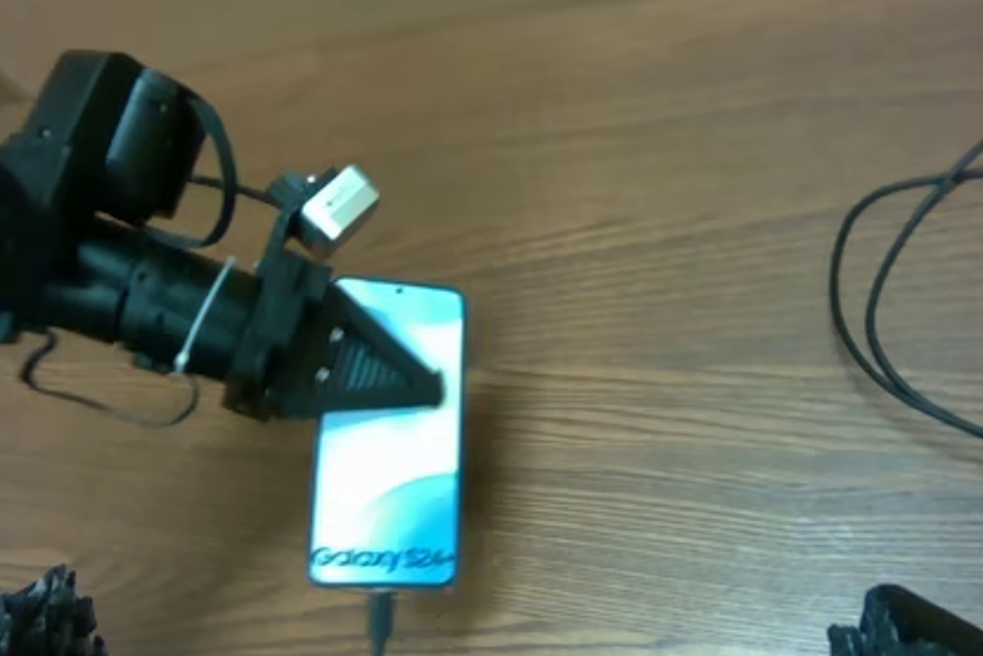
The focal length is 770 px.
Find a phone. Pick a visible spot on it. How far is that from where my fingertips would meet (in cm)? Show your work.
Where the fingertips would meet: at (484, 622), depth ≈ 9.5 cm
Phone: at (384, 536), depth ≈ 37.8 cm
Forward = object depth − fingertip depth = 37.8 − 9.5 = 28.3 cm
Right of the fingertips ≈ -5.0 cm
Down from the fingertips ≈ 6.2 cm
Total distance = √(forward² + right² + down²) = √(28.3² + (-5.0)² + 6.2²) = 29.4 cm
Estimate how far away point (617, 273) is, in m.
0.535
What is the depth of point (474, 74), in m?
0.693
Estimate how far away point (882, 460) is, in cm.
41.6
